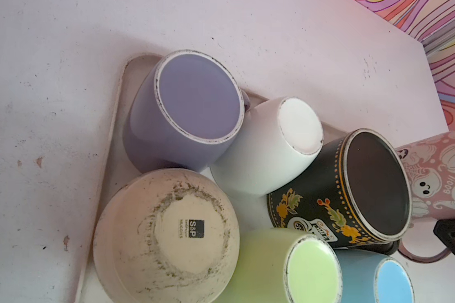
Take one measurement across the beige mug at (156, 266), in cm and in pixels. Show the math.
Actual span: about 8.6 cm
Edge pixels: (93, 242), (222, 291)
Span in pixels = sqrt((222 - 93)^2 + (291 - 242)^2) = 138 px
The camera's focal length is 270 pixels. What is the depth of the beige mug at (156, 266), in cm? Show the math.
Distance = focal length * actual span / span in pixels = 270 * 8.6 / 138 = 16.8 cm
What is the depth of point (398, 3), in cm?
66.0
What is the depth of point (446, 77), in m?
0.756
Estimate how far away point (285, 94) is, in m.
0.394
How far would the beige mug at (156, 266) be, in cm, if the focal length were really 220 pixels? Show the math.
Distance = focal length * actual span / span in pixels = 220 * 8.6 / 138 = 13.7 cm
